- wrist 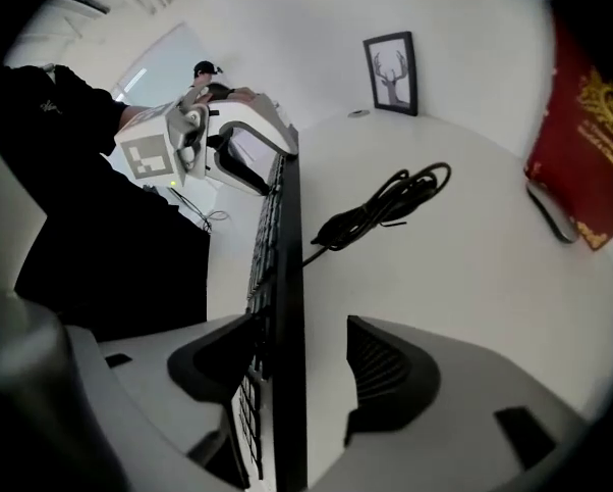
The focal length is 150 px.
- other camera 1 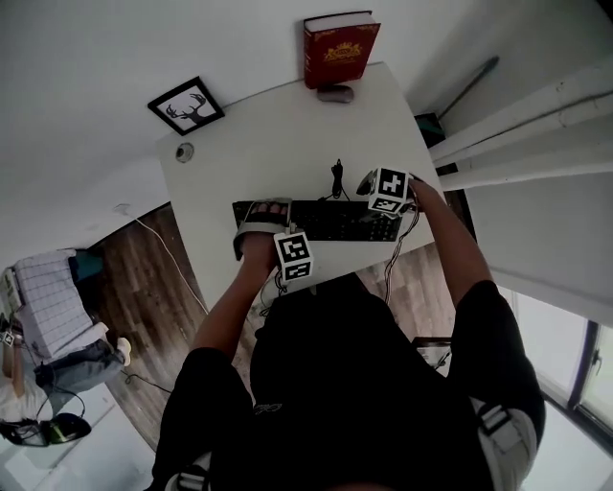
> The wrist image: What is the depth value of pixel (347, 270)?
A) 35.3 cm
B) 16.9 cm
B)
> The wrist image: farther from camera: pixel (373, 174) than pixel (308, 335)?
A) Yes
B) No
A)
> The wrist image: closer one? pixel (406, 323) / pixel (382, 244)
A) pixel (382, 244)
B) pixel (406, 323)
B)
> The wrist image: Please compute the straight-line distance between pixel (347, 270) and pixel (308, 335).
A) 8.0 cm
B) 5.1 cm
A)
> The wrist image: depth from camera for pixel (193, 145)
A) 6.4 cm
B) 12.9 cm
B)
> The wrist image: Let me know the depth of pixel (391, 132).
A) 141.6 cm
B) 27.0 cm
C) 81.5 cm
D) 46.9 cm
B)
